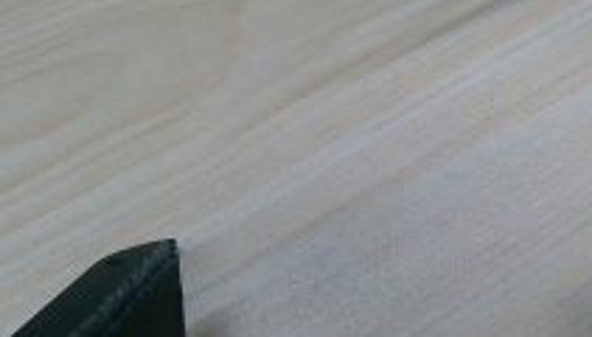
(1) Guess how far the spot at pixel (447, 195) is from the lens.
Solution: 12.2 cm
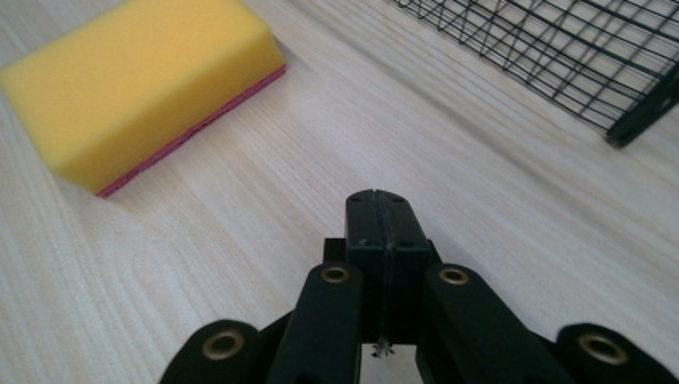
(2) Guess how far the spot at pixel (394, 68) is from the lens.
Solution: 17.5 cm
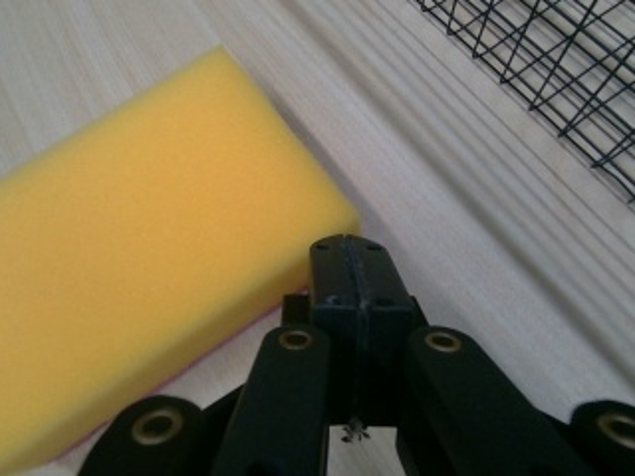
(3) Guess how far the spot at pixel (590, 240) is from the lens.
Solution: 12.5 cm
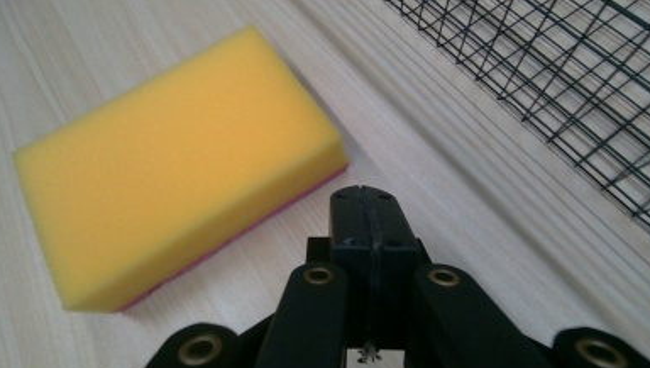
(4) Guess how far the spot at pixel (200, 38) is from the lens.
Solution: 19.5 cm
